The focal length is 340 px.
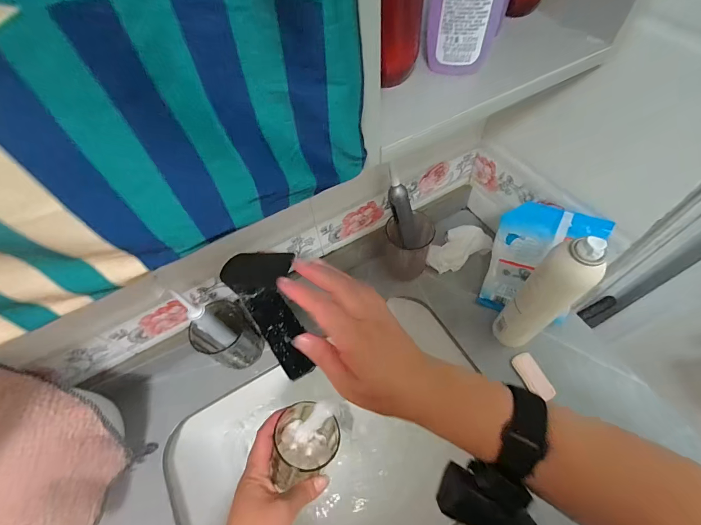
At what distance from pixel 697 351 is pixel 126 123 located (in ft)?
2.80

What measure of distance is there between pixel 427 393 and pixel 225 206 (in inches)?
8.07

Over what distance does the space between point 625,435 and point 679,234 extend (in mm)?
447

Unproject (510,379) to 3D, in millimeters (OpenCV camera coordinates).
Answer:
(226, 165, 474)

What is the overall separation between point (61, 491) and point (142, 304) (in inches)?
7.87

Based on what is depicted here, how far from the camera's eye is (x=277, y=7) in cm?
13.2

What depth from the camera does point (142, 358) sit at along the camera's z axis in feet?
1.60

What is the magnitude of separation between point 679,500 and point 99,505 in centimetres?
52.0

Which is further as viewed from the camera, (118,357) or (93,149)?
(118,357)

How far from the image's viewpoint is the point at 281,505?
32.7 cm

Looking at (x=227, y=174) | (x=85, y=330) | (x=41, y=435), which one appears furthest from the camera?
(x=85, y=330)

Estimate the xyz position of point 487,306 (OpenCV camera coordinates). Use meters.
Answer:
(0.215, 0.069, 0.526)

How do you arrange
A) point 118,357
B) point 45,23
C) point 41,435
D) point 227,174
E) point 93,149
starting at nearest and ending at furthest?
1. point 45,23
2. point 93,149
3. point 227,174
4. point 41,435
5. point 118,357

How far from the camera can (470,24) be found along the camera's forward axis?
9.90 inches

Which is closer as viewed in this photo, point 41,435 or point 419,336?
point 41,435

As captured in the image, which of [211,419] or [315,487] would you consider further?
[211,419]

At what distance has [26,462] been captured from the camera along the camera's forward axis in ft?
1.05

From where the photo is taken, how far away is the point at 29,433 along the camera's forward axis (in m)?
0.33

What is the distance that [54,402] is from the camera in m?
0.35

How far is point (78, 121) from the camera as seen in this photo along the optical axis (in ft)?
0.41

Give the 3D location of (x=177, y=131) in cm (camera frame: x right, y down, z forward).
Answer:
(-7.7, -5.8, 15.0)

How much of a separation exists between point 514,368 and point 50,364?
1.951 feet

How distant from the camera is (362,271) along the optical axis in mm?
559
